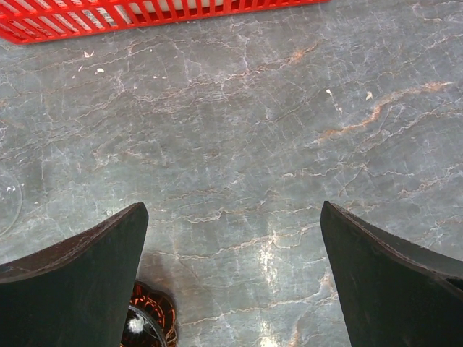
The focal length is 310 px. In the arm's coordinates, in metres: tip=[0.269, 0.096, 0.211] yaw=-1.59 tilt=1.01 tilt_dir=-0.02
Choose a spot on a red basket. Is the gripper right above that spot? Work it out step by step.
Red basket: at (24, 21)
Where the gripper would land: (235, 211)
Gap right in the image ≈ -0.207 m
Gap up in the image ≈ 0.191 m
Image right, in the arm's axes = (cos(yaw), sin(yaw)) = (cos(-1.59), sin(-1.59)) = (-0.019, -1.000)
Image up, in the arm's axes = (-sin(yaw), cos(yaw)) = (1.000, -0.019)
Move = gap right × image right + gap up × image up = -0.207 × (-0.019, -1.000) + 0.191 × (1.000, -0.019) = (0.195, 0.203) m
Target = tip + move = (0.269, 0.096) + (0.195, 0.203) = (0.464, 0.299) m
Distance to move = √(0.195² + 0.203²) = 0.281 m
Lined up (within 0.02 m)? 0.281 ≥ 0.02, so no
